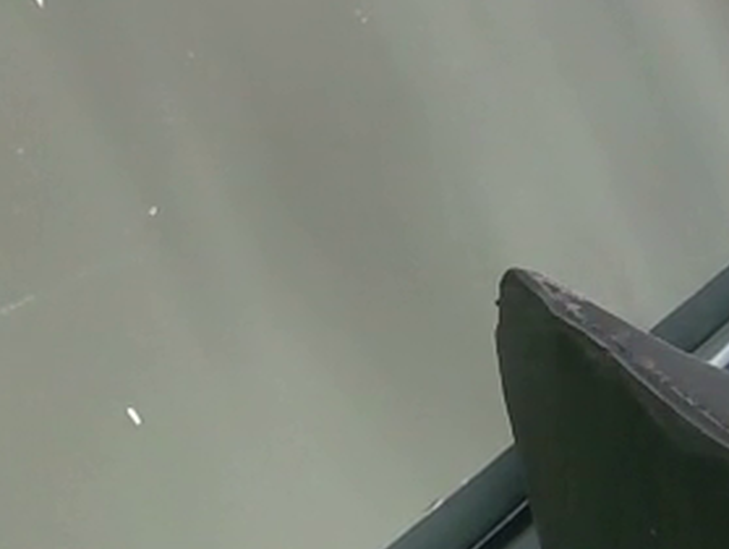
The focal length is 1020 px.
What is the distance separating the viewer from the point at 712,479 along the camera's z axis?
0.094 metres

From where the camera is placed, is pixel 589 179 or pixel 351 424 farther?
pixel 589 179

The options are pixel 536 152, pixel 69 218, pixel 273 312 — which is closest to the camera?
pixel 69 218

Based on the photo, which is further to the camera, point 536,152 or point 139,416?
point 536,152

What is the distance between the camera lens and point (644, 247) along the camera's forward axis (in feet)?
2.191

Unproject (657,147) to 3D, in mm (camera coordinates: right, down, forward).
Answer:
(186, -83, 690)

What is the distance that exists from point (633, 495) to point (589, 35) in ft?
1.938

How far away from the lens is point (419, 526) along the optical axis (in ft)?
1.744

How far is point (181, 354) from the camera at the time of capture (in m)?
0.455

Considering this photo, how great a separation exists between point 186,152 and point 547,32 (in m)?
0.273

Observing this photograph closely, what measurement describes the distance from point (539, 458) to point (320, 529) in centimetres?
36.8

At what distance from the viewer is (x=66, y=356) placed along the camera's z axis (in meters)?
0.421

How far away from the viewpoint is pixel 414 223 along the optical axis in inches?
21.68

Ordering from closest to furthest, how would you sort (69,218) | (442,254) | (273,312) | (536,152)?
(69,218) → (273,312) → (442,254) → (536,152)

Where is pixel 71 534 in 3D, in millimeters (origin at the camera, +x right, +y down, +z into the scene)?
(-119, 106, 415)

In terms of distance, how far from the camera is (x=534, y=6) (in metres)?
0.635

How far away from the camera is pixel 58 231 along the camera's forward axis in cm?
42.3

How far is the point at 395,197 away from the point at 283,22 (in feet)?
0.357

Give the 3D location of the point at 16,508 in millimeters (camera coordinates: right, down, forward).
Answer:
(-138, 94, 401)

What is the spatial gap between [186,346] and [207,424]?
0.036m

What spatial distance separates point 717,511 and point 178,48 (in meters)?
0.415

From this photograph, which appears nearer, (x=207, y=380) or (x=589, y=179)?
(x=207, y=380)

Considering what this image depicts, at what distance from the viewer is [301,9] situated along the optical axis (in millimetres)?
521
